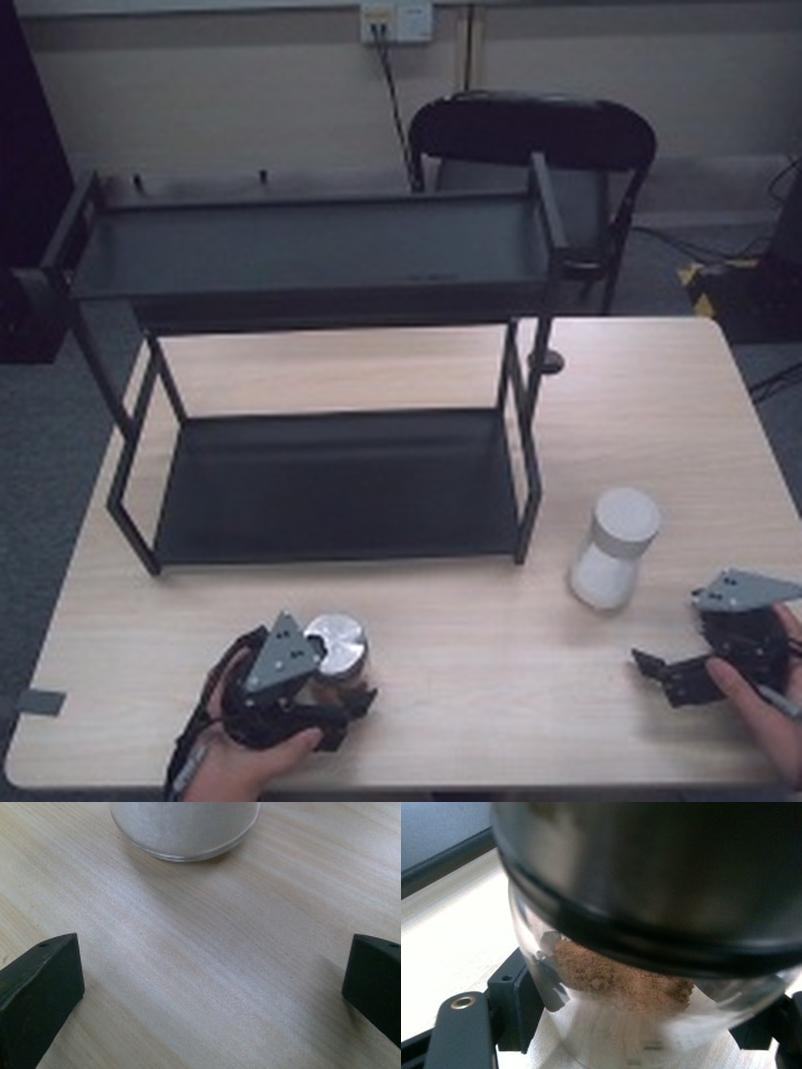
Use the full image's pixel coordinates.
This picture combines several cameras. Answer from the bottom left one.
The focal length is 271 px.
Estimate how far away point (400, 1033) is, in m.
0.073
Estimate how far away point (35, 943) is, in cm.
13.5
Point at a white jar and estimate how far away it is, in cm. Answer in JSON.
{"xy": [186, 815], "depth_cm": 12.6}
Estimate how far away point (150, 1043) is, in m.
0.115
